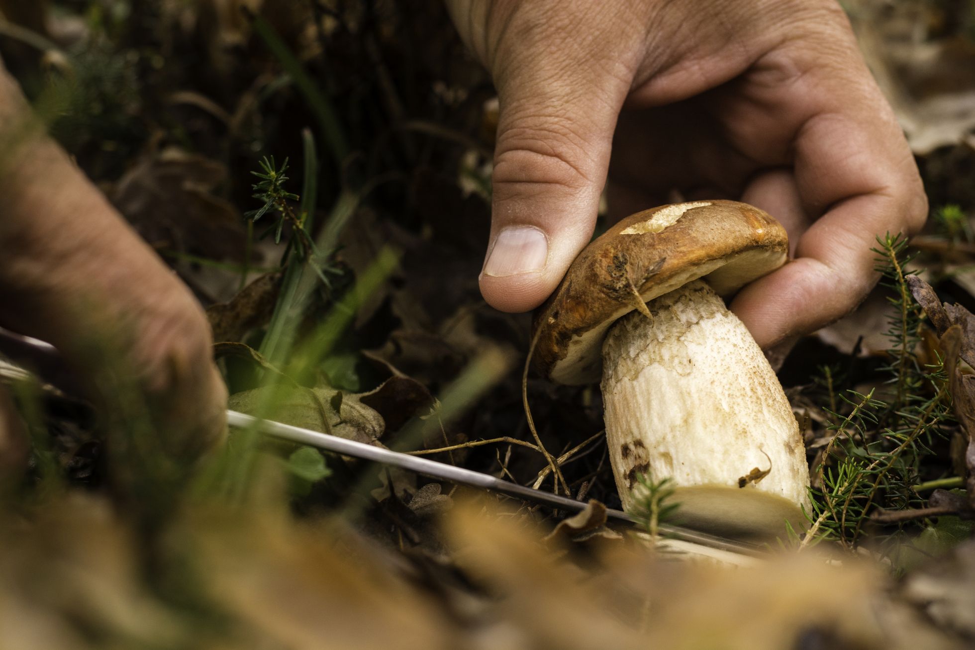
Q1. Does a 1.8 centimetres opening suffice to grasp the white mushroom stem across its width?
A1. no

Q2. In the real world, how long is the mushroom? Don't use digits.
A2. seven centimetres

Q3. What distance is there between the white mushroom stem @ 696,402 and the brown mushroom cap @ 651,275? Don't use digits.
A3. three centimetres

